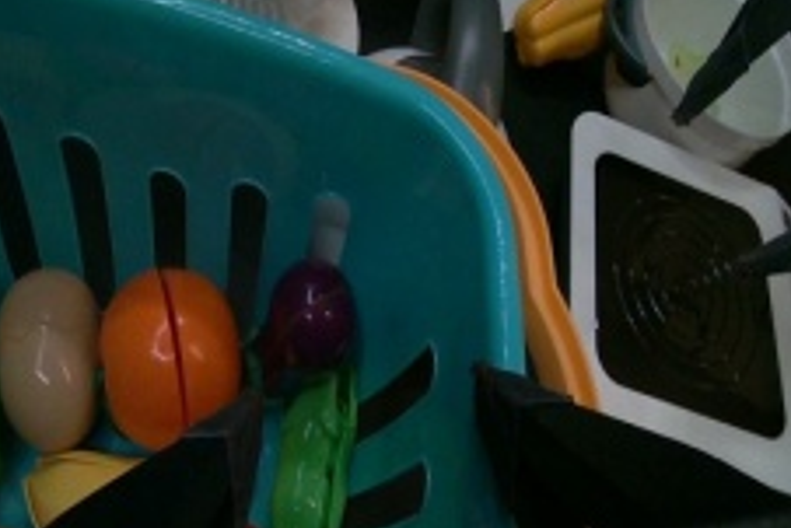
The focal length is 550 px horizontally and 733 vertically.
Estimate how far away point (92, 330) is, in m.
0.221
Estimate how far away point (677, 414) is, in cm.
27.2
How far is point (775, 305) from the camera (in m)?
0.309
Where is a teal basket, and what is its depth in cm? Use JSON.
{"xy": [106, 127], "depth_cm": 19.2}
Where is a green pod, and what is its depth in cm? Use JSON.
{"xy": [320, 421], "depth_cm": 23.1}
